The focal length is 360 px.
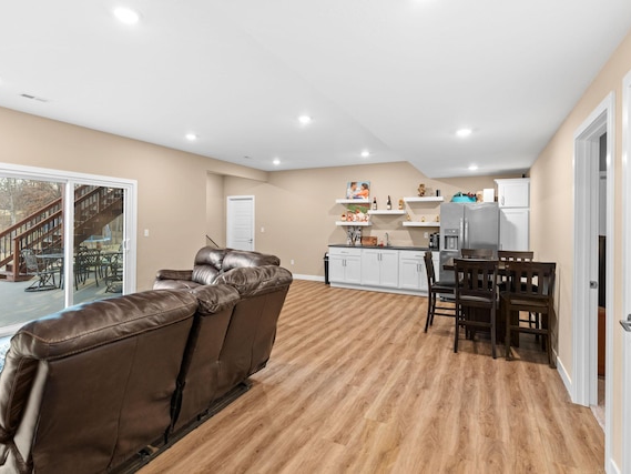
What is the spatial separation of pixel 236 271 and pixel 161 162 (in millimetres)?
4414

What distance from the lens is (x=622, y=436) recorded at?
1811 mm

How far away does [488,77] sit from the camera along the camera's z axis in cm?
257

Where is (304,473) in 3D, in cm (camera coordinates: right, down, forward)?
(-6, 128, 194)

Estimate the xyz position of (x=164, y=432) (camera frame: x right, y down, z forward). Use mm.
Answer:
(-884, 1142, 2073)

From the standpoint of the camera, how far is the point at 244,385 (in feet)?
9.61

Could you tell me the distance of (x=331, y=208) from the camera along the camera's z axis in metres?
8.39

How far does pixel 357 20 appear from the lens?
6.09ft

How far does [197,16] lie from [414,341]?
12.3ft

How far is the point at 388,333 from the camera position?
4441 mm

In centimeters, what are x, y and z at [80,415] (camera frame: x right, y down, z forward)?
(-100, 76, 149)

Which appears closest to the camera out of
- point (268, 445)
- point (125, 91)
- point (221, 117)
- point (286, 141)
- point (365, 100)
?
point (268, 445)

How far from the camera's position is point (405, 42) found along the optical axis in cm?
209

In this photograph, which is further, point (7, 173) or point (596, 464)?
point (7, 173)

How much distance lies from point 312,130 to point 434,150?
1.72m

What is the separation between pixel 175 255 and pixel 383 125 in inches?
172

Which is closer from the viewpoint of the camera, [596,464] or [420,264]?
[596,464]

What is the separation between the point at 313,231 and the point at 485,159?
415 centimetres

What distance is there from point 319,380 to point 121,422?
1.71 meters

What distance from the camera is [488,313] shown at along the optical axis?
428 cm

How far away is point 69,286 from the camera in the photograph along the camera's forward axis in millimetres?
4796

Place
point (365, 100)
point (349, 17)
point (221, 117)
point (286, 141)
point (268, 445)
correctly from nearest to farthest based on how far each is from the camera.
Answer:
1. point (349, 17)
2. point (268, 445)
3. point (365, 100)
4. point (221, 117)
5. point (286, 141)

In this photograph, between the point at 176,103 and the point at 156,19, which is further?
the point at 176,103
